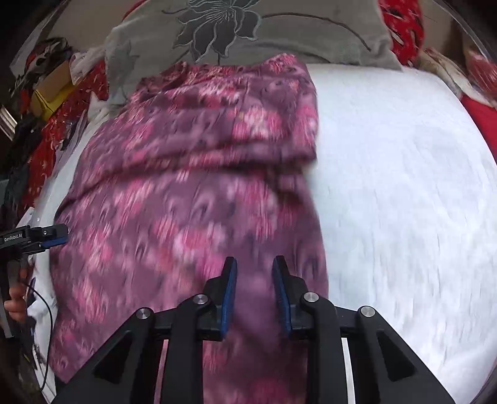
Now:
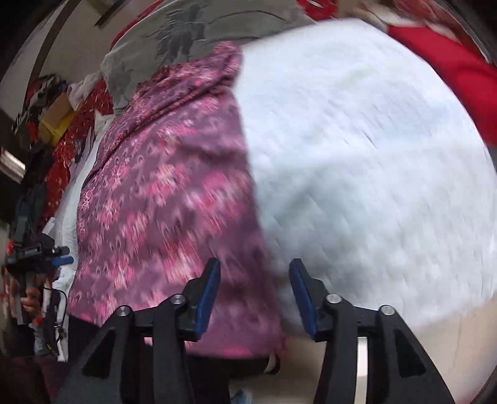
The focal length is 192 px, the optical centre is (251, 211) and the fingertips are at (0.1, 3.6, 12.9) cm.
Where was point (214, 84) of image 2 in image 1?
[276, 161]
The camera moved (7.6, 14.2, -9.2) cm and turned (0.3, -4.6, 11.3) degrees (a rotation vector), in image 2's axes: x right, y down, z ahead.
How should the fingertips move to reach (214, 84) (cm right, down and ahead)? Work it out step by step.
In image 1: (276, 161)
Lens distortion: too large to triangulate
Estimated depth ≈ 24.2 cm
Right of the camera ≈ -5.6 cm
Down from the camera ≈ -19.3 cm
Offset = (right, down, depth) - fingertips = (-5.6, -19.3, 24.2) - (0.1, 3.6, 12.9) = (-5.7, -22.9, 11.3) cm
Would the fingertips close on that exact spot? no
